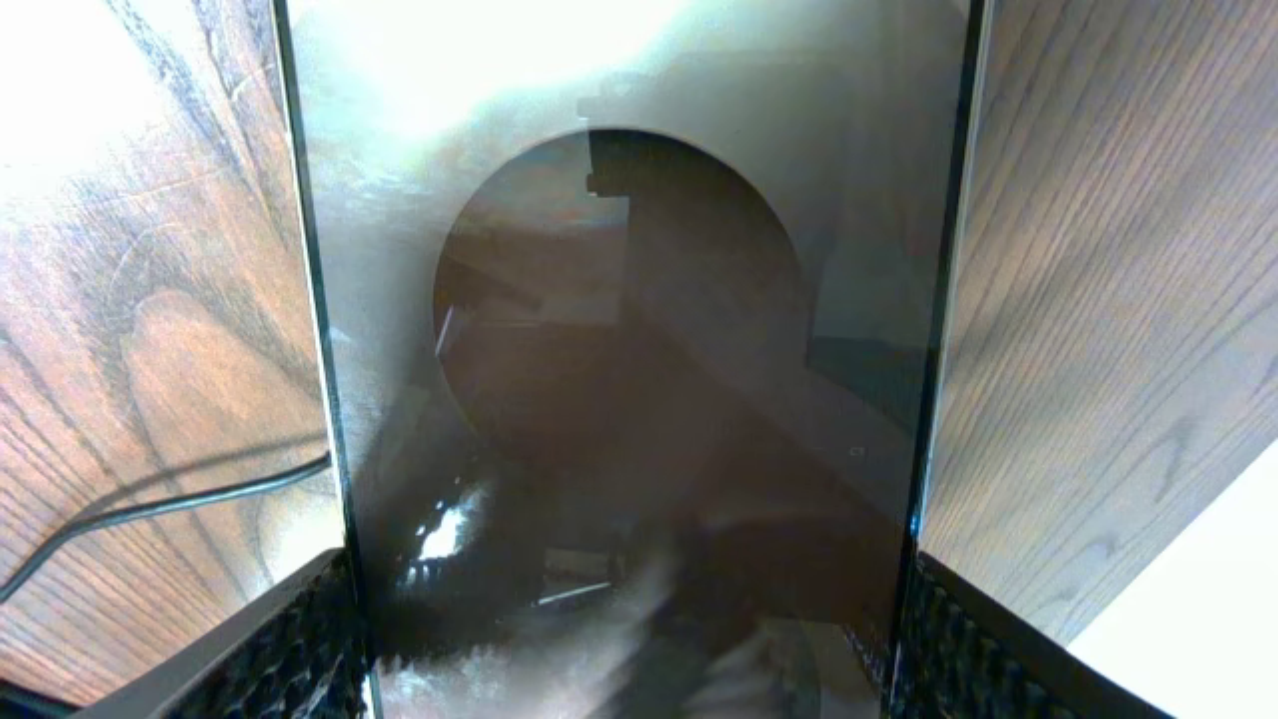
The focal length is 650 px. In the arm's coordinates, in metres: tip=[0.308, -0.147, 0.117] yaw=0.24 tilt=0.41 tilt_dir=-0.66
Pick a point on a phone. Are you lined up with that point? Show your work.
Phone: at (639, 300)
Going straight down, the gripper lands at: (637, 589)
Error right in the picture ≈ 0.005 m
Error up in the picture ≈ 0.040 m
Picture right, in the arm's axes = (cos(yaw), sin(yaw)) = (cos(0.24), sin(0.24)) = (0.971, 0.238)
Picture up, in the arm's axes = (-sin(yaw), cos(yaw)) = (-0.238, 0.971)
Move = error right * picture right + error up * picture up = 0.005 * (0.971, 0.238) + 0.040 * (-0.238, 0.971) = (-0.005, 0.040) m
Goal = tip + move = (0.308, -0.147) + (-0.005, 0.040) = (0.303, -0.107) m
Distance to move = sqrt((-0.005)^2 + 0.040^2) = 0.040 m
Lined up (within 0.02 m)? 0.040 >= 0.02, so no
